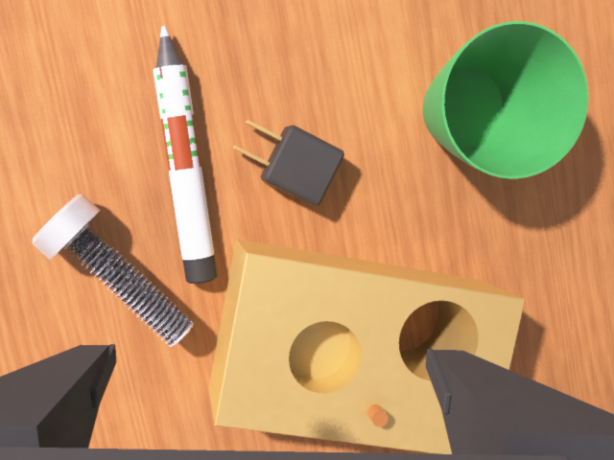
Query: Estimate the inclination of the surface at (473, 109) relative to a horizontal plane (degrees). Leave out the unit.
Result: 0
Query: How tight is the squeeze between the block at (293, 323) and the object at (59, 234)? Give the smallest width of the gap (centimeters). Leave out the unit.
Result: 1.4
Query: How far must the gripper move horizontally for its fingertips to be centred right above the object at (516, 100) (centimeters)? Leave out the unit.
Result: 13.6
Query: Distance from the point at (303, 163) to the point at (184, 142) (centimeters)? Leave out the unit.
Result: 5.3
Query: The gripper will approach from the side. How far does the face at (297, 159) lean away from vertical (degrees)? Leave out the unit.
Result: 90
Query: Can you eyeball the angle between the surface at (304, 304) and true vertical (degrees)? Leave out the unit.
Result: 90
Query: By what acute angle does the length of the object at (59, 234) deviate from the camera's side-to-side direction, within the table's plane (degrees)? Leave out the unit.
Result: 46
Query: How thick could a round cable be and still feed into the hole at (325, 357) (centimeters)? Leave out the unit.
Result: 3.1
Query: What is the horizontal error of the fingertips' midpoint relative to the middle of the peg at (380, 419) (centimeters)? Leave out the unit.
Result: 8.9
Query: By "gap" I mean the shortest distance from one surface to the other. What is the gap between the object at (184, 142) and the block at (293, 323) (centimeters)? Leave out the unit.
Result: 0.6
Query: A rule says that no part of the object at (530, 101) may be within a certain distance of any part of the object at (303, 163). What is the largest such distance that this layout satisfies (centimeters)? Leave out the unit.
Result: 4.0
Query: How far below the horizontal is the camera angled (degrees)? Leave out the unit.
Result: 77
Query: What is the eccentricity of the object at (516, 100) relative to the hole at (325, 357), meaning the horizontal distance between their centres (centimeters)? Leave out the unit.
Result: 13.1
